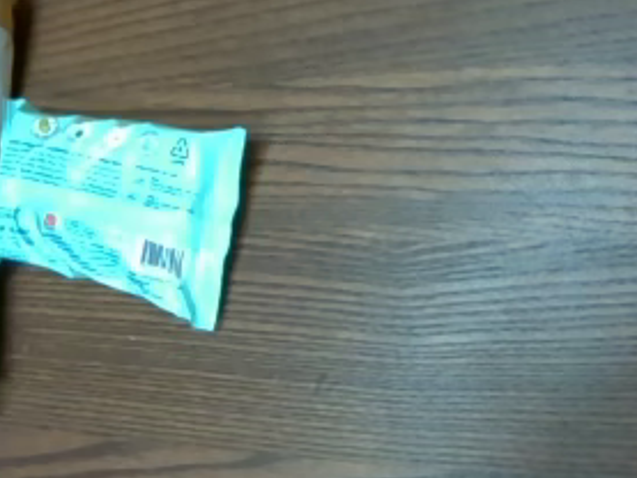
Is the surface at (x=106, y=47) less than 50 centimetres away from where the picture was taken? yes
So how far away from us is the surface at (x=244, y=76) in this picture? 34.5 centimetres
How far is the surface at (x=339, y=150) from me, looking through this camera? 32.8 centimetres
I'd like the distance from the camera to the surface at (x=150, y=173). 33.0 centimetres
